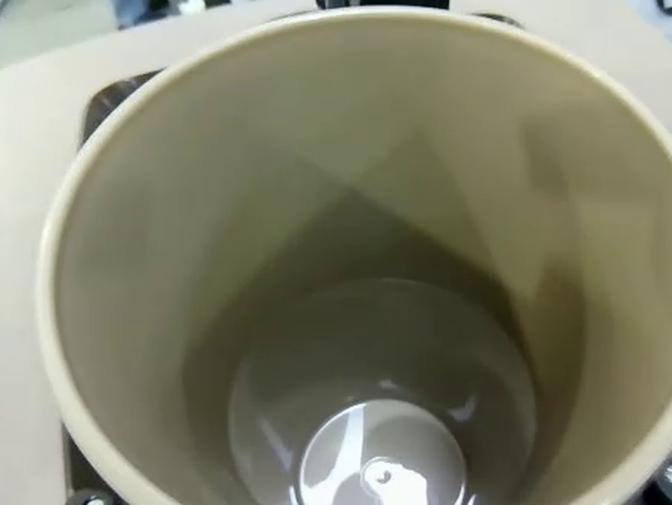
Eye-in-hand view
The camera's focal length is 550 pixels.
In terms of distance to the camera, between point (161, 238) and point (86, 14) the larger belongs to point (86, 14).
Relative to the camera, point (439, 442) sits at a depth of 14.7 cm.
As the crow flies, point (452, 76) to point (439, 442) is 9.9 cm.
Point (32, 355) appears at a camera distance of 23.4 cm.
